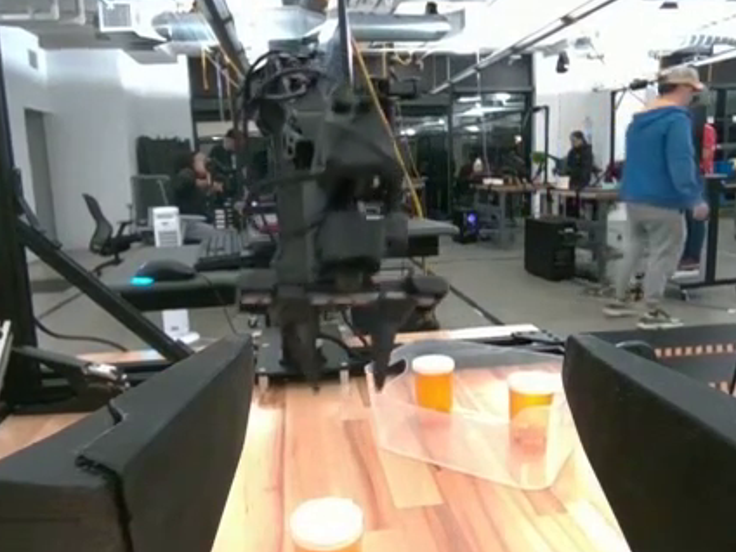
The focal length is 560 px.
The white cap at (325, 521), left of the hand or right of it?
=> Left
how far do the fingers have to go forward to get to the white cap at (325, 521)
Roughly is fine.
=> 0.18 m
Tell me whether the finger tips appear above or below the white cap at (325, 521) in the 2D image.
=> Above
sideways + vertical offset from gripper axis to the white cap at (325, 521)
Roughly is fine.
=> Left 0.04 m, down 0.22 m
